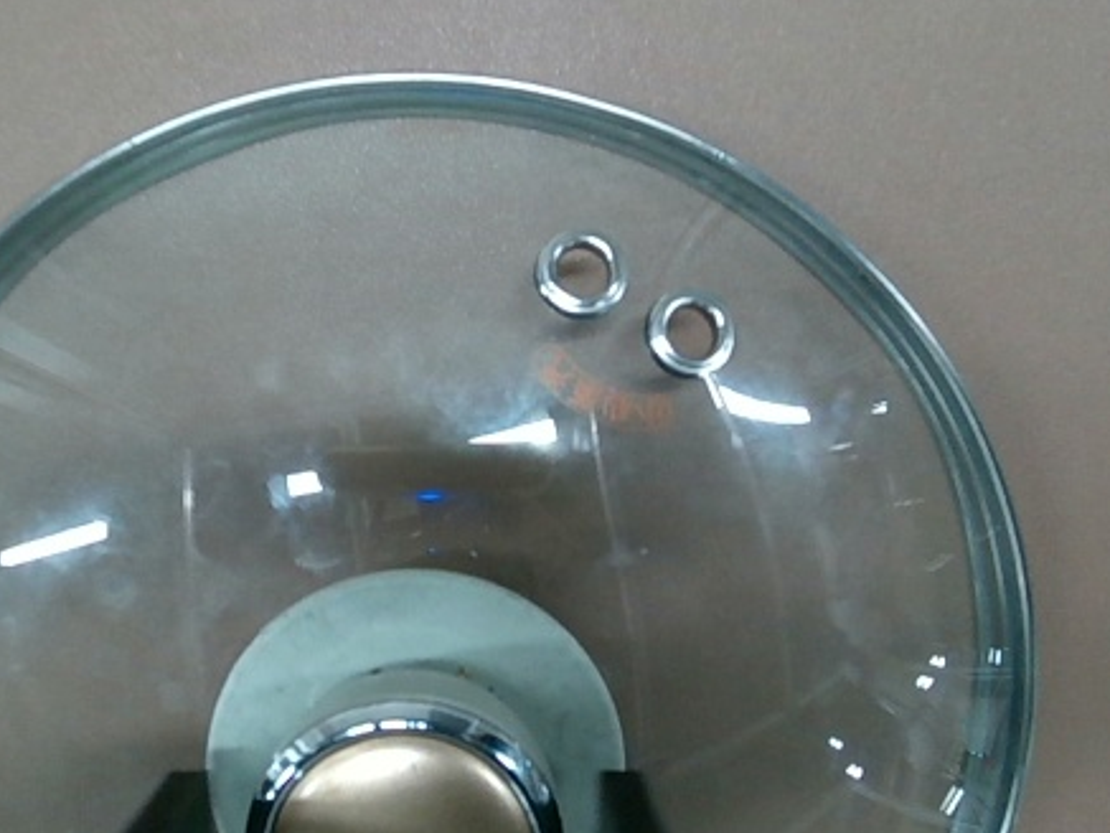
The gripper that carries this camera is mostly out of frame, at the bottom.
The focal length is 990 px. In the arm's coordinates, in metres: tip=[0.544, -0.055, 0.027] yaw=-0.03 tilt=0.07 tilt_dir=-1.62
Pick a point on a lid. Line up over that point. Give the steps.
Lid: at (443, 435)
Spot straight below the gripper: (403, 817)
Gap right in the picture: about 0.006 m
Gap up in the picture: about 0.057 m
Picture right, in the arm's axes = (cos(yaw), sin(yaw)) = (cos(-0.03), sin(-0.03)) = (1.000, -0.030)
Picture up, in the arm's axes = (-sin(yaw), cos(yaw)) = (0.030, 1.000)
Move = gap right * picture right + gap up * picture up = 0.006 * (1.000, -0.030) + 0.057 * (0.030, 1.000) = (0.008, 0.057) m
Goal = tip + move = (0.544, -0.055) + (0.008, 0.057) = (0.552, 0.002) m
Distance to move = sqrt(0.008^2 + 0.057^2) = 0.058 m
Lined up before moving (within 0.02 m)? 0.058 >= 0.02, so no
